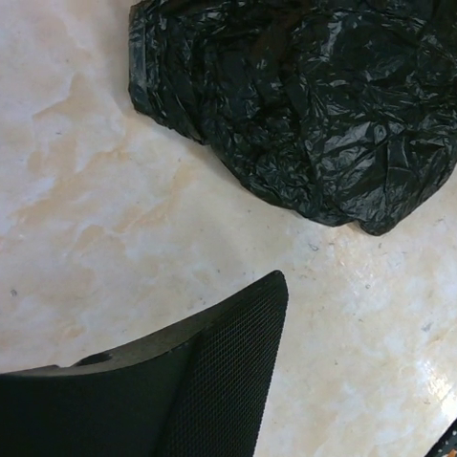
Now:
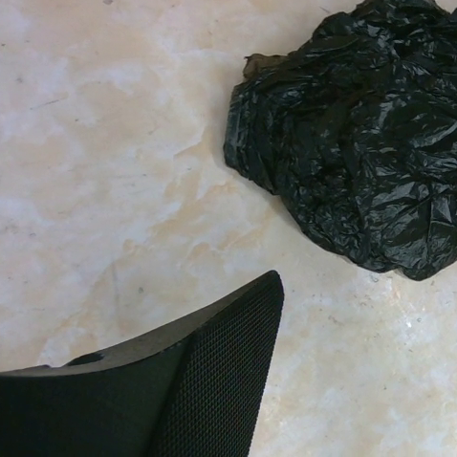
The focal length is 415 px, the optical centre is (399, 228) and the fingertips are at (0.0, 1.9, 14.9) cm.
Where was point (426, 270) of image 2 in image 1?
[385, 222]
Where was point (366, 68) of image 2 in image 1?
out of view
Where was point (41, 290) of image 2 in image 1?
out of view
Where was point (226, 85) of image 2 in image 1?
[96, 17]
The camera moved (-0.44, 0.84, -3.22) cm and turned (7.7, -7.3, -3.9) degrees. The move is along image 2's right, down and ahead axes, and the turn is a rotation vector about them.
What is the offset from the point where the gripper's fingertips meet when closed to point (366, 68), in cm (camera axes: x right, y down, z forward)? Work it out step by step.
Match in image 1: out of view, so can't triangulate
Depth by eye ≈ 23.9 cm
Right of the camera = (x - centre x) * depth / focal length = (366 - 399) * 23.9 / 415 = -1.9 cm
Down from the camera = (y - centre y) * depth / focal length = (68 - 228) * 23.9 / 415 = -9.2 cm
From the fingertips = (right, down, depth) - fingertips = (-1.9, -9.2, 23.9) - (0.0, 1.9, 14.9) = (-1.9, -11.1, 9.0) cm
Between the fingers? no
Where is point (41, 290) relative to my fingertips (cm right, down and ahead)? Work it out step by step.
Match in image 1: out of view, so can't triangulate
Depth by eye ≈ 21.0 cm
Right of the camera ≈ -18.4 cm
Down from the camera ≈ 3.2 cm
From the fingertips = (right, down, depth) - fingertips = (-18.4, 3.2, 21.0) - (0.0, 1.9, 14.9) = (-18.4, 1.3, 6.1) cm
Between the fingers? no
